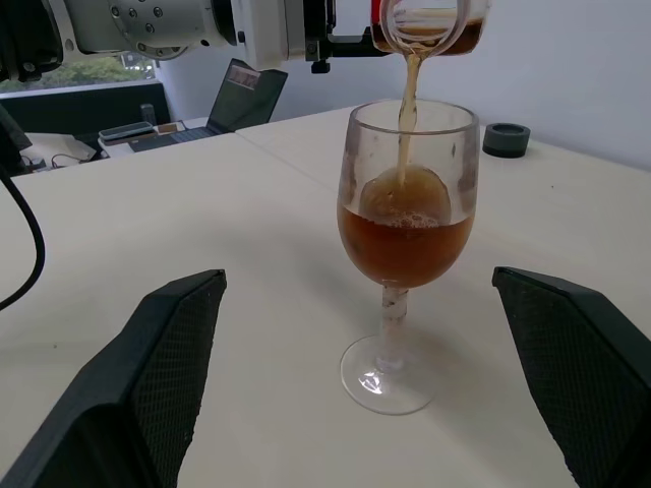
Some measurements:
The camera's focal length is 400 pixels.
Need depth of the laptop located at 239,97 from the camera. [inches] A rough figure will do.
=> 40 inches.
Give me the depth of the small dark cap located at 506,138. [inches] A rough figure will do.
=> 21 inches.
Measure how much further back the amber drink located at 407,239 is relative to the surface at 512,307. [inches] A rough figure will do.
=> 3 inches.
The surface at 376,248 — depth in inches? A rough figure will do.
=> 7 inches.
